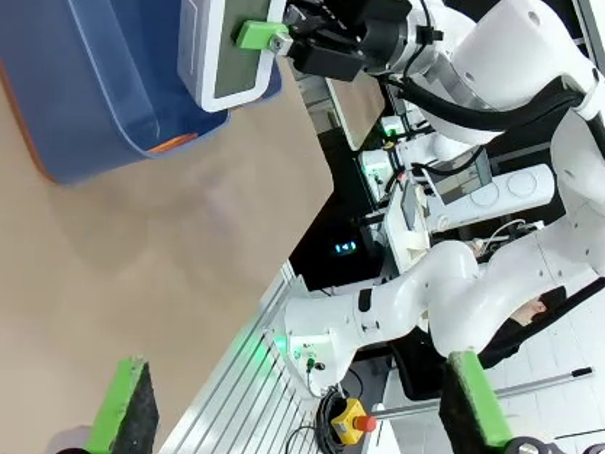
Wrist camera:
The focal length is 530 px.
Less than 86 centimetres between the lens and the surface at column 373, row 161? no
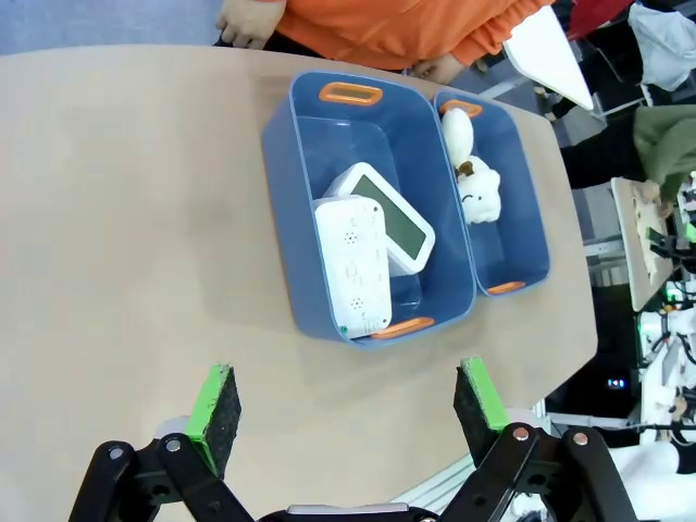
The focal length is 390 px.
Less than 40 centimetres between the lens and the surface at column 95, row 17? no
